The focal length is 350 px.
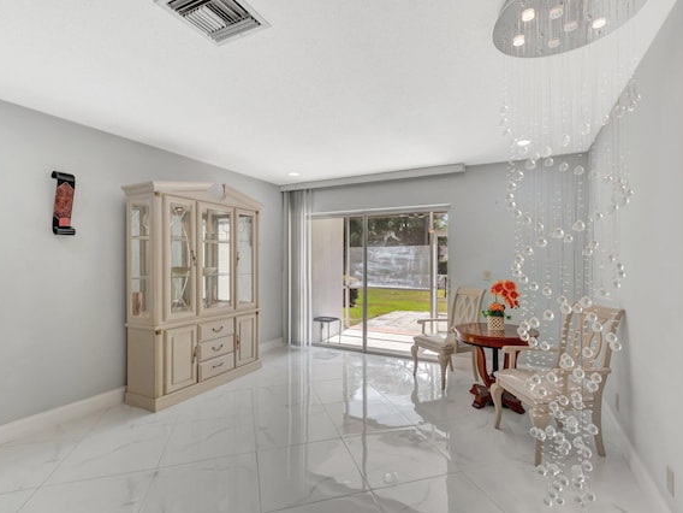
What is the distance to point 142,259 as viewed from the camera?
3404 mm

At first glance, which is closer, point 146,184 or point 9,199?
point 9,199

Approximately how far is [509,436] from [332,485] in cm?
144

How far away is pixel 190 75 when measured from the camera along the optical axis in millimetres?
2281

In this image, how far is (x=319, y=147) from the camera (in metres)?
3.68

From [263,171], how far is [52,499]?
3742 millimetres

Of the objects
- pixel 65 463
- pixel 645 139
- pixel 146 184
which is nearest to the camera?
pixel 645 139

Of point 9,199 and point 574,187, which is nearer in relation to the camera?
point 9,199

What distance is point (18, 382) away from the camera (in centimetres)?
273

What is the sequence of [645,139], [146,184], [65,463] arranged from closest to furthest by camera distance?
1. [645,139]
2. [65,463]
3. [146,184]

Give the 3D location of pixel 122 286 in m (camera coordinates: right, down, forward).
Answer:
(-2.14, 0.29, 3.44)

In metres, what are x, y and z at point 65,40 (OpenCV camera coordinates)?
(-1.50, -1.18, 1.92)

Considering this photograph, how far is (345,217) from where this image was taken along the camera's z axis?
17.3 ft

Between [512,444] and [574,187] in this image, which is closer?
[512,444]

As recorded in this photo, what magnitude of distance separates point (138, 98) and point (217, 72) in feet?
2.56

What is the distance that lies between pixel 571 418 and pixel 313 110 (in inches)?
101

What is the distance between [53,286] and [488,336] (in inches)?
146

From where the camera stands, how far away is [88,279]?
3166 mm

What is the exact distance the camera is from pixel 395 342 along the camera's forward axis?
16.9 feet

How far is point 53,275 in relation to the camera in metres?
2.93

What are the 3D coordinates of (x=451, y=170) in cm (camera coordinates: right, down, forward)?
(139, -108, 431)

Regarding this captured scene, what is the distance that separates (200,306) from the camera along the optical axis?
366 cm

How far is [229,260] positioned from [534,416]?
10.9 feet
